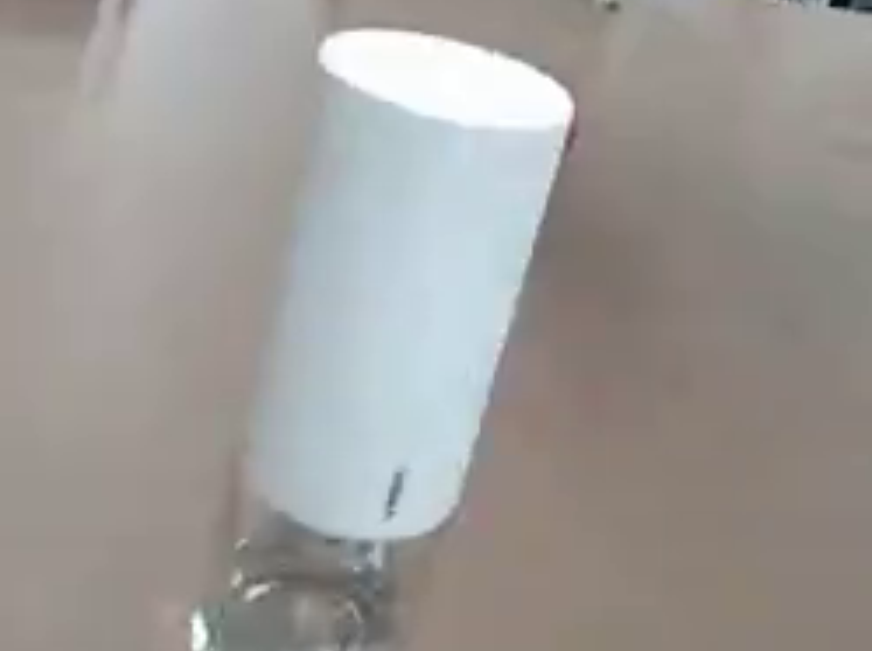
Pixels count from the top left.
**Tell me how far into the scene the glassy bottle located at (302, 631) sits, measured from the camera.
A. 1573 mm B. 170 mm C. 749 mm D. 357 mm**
D

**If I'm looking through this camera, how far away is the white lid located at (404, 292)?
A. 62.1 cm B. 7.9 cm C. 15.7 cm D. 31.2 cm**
D

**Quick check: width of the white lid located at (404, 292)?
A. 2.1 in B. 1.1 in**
A

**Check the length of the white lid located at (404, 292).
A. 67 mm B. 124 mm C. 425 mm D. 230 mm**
B

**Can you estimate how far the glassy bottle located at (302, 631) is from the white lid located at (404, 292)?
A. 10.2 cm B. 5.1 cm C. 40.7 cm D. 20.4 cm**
A

